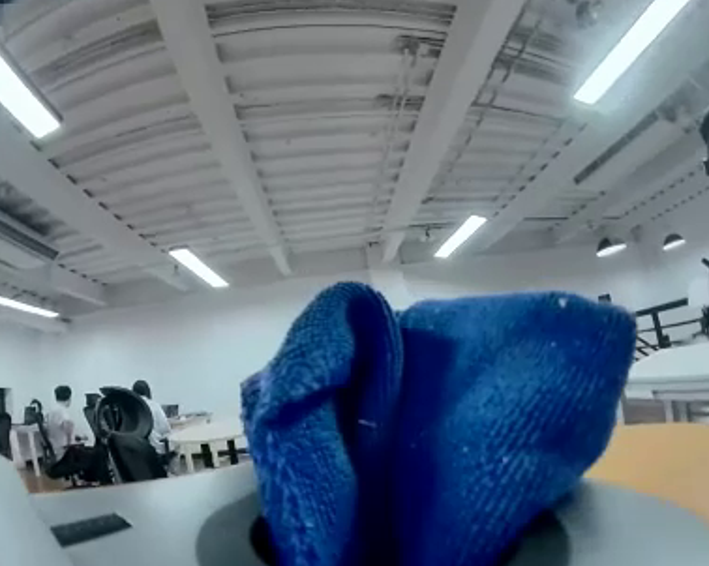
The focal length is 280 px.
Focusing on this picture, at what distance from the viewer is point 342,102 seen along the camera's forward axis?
1895 mm

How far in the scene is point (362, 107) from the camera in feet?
6.45

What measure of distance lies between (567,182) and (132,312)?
6140 millimetres

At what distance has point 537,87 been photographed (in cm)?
174.0

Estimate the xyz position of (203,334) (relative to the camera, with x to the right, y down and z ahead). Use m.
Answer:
(-2.119, 0.697, 3.760)

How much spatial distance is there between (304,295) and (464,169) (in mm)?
2627

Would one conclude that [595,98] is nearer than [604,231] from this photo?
Yes

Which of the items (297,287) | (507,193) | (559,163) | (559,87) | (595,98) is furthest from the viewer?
(297,287)

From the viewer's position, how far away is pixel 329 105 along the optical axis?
191.7 cm

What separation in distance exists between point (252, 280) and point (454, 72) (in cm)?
352.8

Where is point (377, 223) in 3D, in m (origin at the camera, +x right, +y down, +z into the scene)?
(0.305, -0.796, 3.757)

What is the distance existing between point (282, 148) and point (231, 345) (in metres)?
2.68

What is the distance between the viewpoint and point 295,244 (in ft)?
12.88

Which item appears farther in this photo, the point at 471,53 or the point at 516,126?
the point at 516,126

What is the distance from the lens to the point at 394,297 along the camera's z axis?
395.6 centimetres

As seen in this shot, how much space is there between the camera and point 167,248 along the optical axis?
345.6 centimetres

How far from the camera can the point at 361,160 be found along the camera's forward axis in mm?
2550

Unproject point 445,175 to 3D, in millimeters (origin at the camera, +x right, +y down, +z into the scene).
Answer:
(961, -1182, 2865)

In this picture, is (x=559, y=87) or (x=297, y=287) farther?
(x=297, y=287)

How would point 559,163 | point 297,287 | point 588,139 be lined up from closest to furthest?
point 588,139 < point 559,163 < point 297,287

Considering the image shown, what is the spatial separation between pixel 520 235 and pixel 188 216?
4748 millimetres

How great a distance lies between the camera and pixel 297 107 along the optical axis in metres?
1.90

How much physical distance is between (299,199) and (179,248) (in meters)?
1.30
